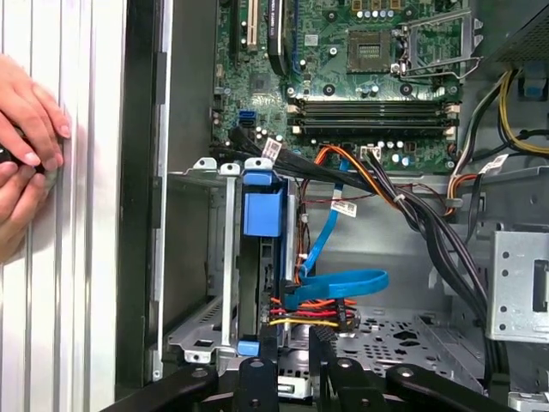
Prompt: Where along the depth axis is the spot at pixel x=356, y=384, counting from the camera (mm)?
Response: Roughly 101 millimeters from the viewpoint.

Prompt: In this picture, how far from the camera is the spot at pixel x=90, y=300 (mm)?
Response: The spot at pixel x=90, y=300 sits about 403 millimeters away.

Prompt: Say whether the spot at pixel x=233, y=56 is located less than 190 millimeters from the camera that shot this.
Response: no

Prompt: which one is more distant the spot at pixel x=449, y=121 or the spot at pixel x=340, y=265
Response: Looks like the spot at pixel x=340, y=265.

